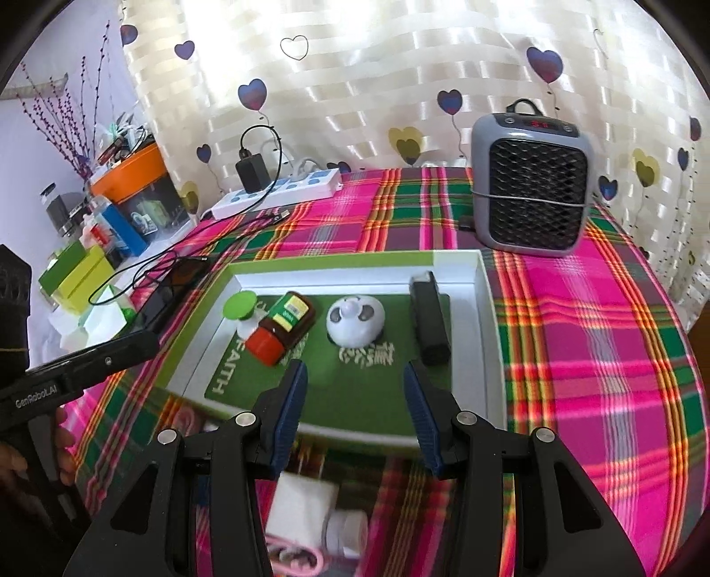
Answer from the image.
Prompt: To centre the green cap @ (240, 305) by extending the frame, which side should I extend, right or left?
Response: left

Prompt: With sorted(objs, key=lambda o: -o.x), would the green-rimmed box @ (198, 349) appear before or after a detection at the image's centre column?
Response: after

